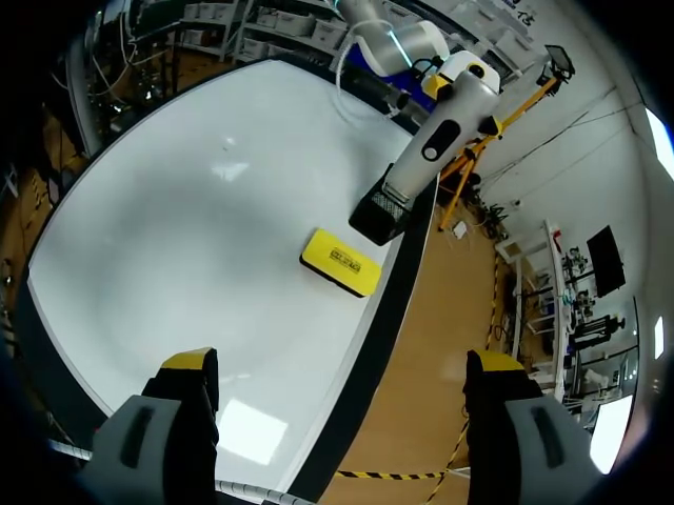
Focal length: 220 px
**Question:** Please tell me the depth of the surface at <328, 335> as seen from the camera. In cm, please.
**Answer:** 28.0 centimeters.

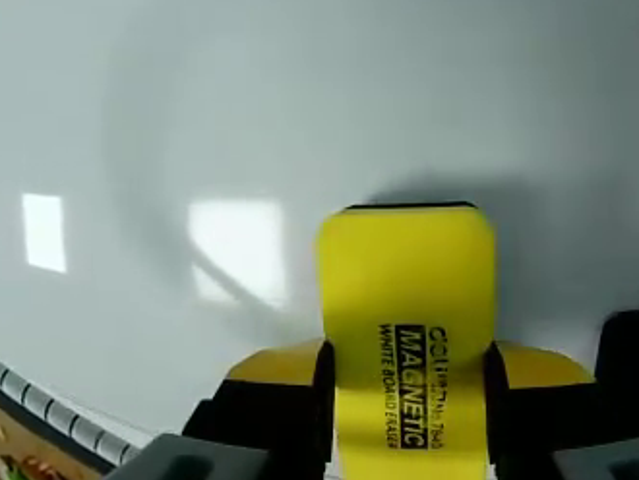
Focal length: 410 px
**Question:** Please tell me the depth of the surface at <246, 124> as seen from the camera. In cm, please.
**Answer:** 15.1 centimeters.

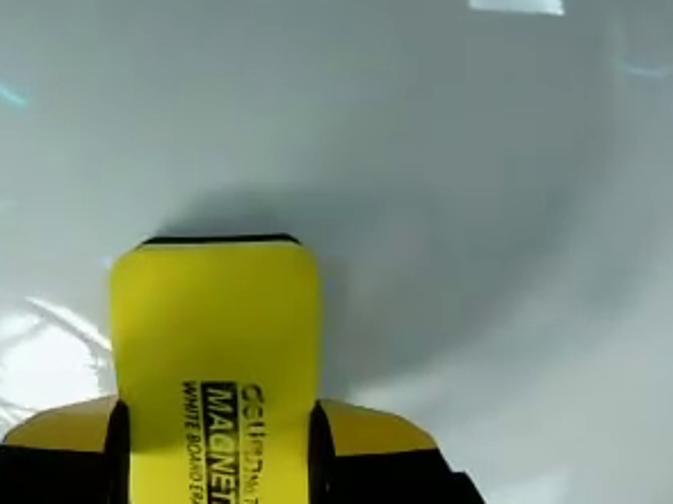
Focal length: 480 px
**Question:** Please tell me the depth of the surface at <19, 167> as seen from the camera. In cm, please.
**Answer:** 11.8 centimeters.

